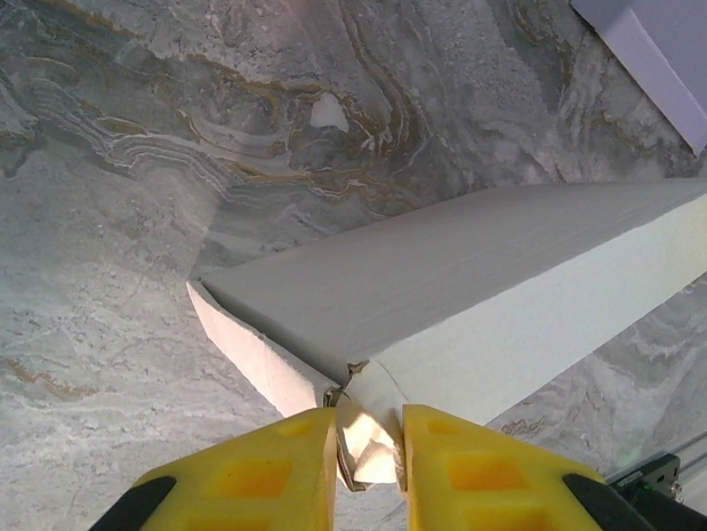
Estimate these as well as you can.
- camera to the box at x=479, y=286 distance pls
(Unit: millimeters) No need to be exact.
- roughly 124 mm
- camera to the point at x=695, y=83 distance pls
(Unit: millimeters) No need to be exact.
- roughly 382 mm
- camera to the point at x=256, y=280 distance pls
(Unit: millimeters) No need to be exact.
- roughly 175 mm
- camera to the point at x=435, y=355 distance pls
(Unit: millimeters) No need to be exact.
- roughly 106 mm
